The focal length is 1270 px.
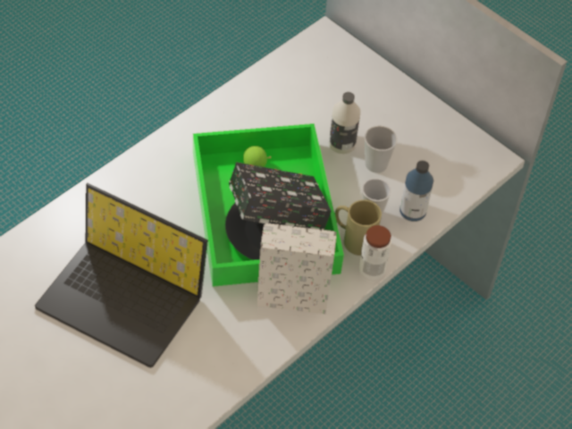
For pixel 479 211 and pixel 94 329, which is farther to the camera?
pixel 479 211

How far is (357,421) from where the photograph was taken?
134.61 inches

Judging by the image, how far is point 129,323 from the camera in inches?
110.61

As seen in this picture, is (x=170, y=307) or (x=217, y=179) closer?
(x=170, y=307)

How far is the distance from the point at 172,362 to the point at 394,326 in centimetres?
100.7

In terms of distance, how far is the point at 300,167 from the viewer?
311.7 cm

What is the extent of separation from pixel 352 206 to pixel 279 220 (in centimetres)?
17.9

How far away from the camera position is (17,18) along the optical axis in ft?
14.021

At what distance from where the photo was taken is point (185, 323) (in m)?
2.831

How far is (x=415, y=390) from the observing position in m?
3.487

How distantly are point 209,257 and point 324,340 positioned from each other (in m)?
0.778

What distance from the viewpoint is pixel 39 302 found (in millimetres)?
2830

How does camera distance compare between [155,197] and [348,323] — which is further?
[348,323]

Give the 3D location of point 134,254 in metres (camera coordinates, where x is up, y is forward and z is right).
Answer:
(-0.090, 2.873, -0.343)

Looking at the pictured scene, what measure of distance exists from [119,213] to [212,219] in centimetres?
27.8

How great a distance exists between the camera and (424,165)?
2.920m

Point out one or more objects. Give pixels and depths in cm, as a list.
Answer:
- jar [375, 252]: 283.8 cm
- mug [358, 223]: 299.3 cm

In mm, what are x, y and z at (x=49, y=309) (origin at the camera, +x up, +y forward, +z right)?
(-212, 2820, -525)
